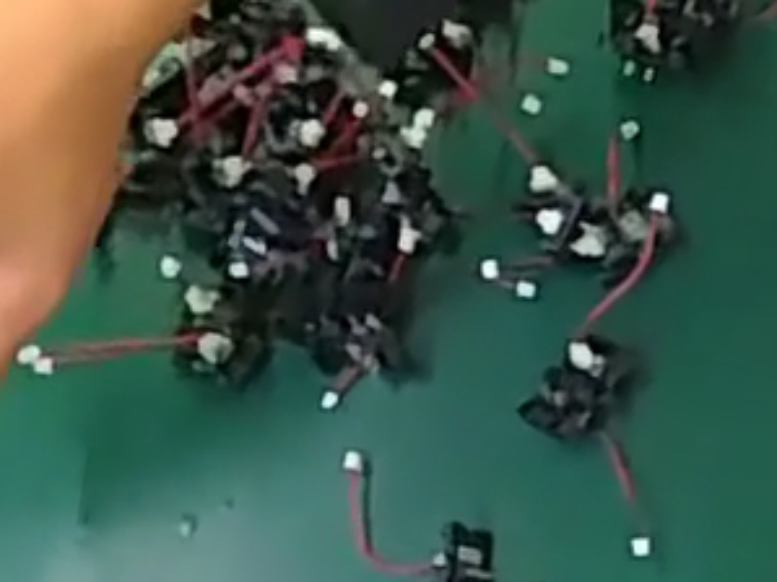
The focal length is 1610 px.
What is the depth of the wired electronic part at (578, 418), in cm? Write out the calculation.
Opposite edges: (524, 397), (653, 554)
Real size ~ 6.0 cm
Apparent size = sqrt((653 - 524)**2 + (554 - 397)**2) = 203 px
Depth = focal length * real size / apparent size = 1610 * 6.0 / 203 = 47.6 cm
